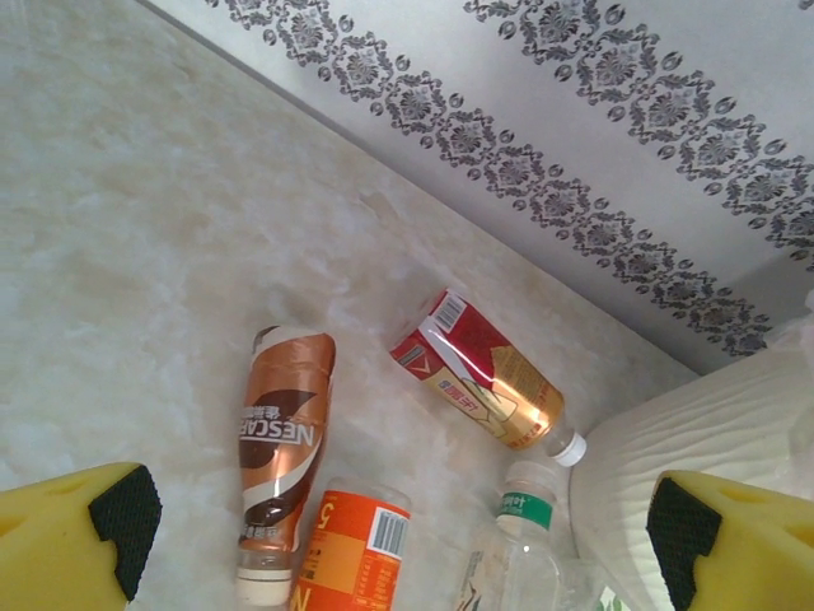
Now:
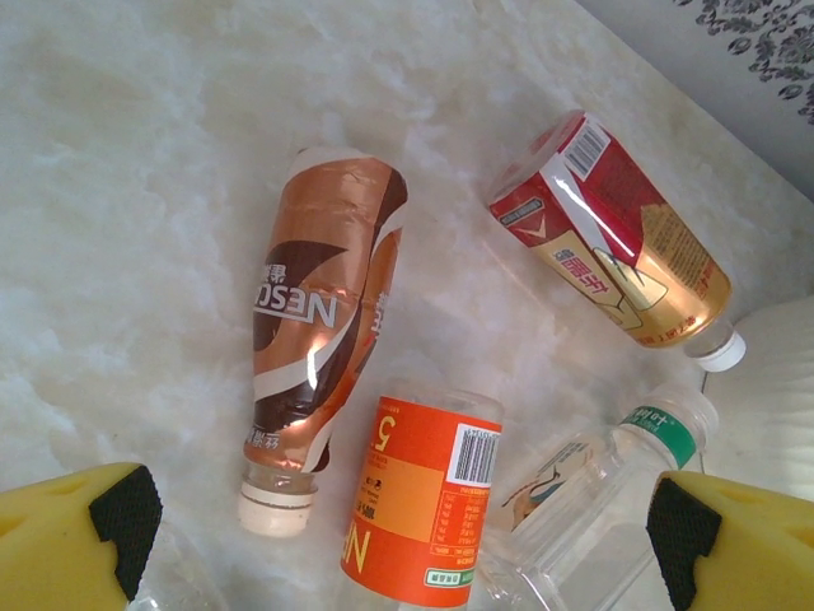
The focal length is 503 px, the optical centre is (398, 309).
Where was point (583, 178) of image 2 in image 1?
[448, 331]
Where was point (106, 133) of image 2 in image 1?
[117, 312]
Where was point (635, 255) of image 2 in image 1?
[491, 381]
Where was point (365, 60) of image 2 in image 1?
[299, 255]
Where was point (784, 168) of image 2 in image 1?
[615, 313]
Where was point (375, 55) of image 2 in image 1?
[307, 251]
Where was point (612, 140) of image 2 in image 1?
[468, 305]
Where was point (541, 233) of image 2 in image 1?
[426, 370]
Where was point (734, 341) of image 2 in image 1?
[576, 441]
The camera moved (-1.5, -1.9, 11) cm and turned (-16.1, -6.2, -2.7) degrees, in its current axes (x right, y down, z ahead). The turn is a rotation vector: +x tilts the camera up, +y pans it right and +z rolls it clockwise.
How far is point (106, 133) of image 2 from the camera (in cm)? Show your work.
In image 1: (117, 312)
Lens distortion: small
Corrected for the turn = (117, 312) rotated by (16.1, 6.2, 2.7) degrees = (178, 159)
Shift in x = 178 - 106 = 72 px
Pixels from centre = 178 - 398 = -220 px
Depth = (focal length * move right - pixels from centre * move ahead) / shift = (503 * (-1.5) - (-220) * 11) / 72 = (-754.5 - (-2420)) / 72 = 1665.5 / 72 = 23.1 cm
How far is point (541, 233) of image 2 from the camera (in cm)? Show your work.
In image 1: (426, 370)
Lens distortion: small
Corrected for the turn = (426, 370) rotated by (16.1, 6.2, 2.7) degrees = (482, 230)
Shift in x = 482 - 541 = -59 px
Pixels from centre = 482 - 398 = 84 px
Depth = (focal length * move right - pixels from centre * move ahead) / shift = (503 * (-1.5) - 84 * 11) / (-59) = (-754.5 - 924) / (-59) = -1678.5 / (-59) = 28.4 cm
